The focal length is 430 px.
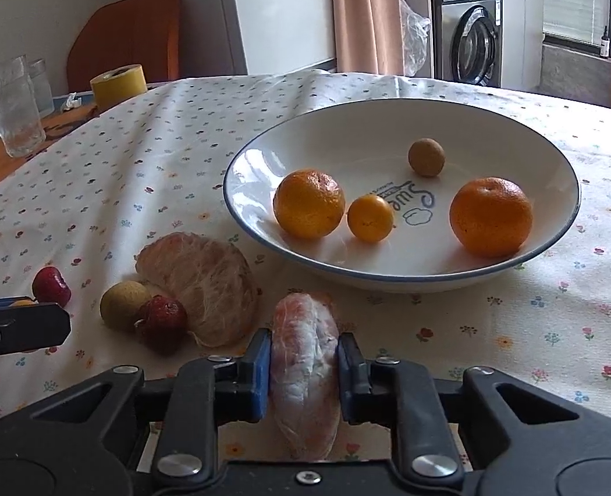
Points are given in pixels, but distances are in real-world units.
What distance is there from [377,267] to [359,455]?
0.333 feet

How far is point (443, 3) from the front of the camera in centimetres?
141.2

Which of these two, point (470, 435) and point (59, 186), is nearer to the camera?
point (470, 435)

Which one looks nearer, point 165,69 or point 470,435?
point 470,435

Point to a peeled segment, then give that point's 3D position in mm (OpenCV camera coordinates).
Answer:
(304,364), at (0, 32, 117)

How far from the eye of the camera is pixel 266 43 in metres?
1.028

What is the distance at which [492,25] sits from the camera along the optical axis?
1685 mm

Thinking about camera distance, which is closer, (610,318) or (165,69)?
(610,318)

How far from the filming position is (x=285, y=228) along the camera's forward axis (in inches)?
9.30

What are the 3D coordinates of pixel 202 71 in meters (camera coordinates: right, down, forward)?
(-0.289, -0.492, 1.117)

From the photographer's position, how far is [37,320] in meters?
0.152

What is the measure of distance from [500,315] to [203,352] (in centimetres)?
14.1

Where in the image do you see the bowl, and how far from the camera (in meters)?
(557, 224), 0.185 meters

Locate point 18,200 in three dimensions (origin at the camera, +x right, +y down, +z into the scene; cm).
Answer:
(-27.9, -4.4, 35.4)

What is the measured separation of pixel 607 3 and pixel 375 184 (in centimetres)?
271.0

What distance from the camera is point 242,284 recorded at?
0.204 metres

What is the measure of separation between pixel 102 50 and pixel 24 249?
108.8 cm

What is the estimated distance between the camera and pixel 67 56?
113.9cm

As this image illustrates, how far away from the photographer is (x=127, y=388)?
81 mm
